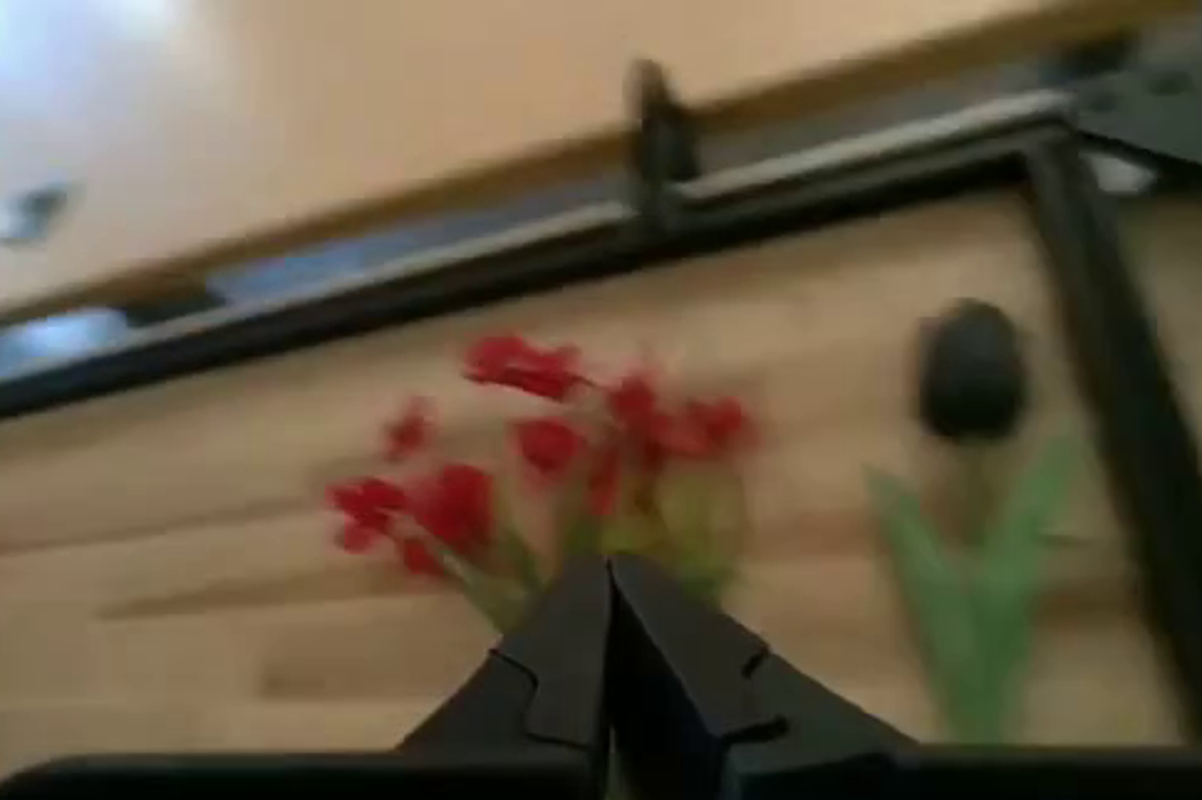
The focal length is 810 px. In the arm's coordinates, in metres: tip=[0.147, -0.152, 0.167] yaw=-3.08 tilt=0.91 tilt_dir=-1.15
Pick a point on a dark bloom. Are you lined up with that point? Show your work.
Dark bloom: pixel (972, 365)
Where the gripper would land if lowered vertically: (803, 744)
Offset right in the image ~ 0.073 m
Offset up in the image ~ 0.119 m
Image right, in the arm's axes = (cos(yaw), sin(yaw)) = (cos(-3.08), sin(-3.08)) = (-0.998, -0.062)
Image up, in the arm's axes = (-sin(yaw), cos(yaw)) = (0.062, -0.998)
Move = offset right * image right + offset up * image up = 0.073 * (-0.998, -0.062) + 0.119 * (0.062, -0.998) = (-0.065, -0.123) m
New position = tip + move = (0.147, -0.152) + (-0.065, -0.123) = (0.082, -0.275) m
Distance to move = sqrt((-0.065)**2 + (-0.123)**2) = 0.139 m
Lined up (within 0.02 m)? 0.139 >= 0.02, so no
